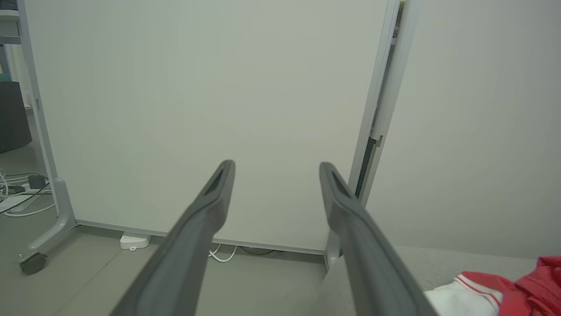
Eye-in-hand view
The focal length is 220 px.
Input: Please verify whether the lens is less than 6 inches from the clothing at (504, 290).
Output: Nope
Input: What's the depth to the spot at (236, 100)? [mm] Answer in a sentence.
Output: Seen from the camera, the spot at (236, 100) lies at a depth of 589 millimetres.
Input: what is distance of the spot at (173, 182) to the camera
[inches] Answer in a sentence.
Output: In this image, the depth of the spot at (173, 182) is roughly 26.8 inches.
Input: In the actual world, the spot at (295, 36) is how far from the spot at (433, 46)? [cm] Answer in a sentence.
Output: In the real scene, the spot at (295, 36) and the spot at (433, 46) are separated by 34.8 centimetres, point to point.
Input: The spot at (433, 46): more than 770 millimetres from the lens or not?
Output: Nope
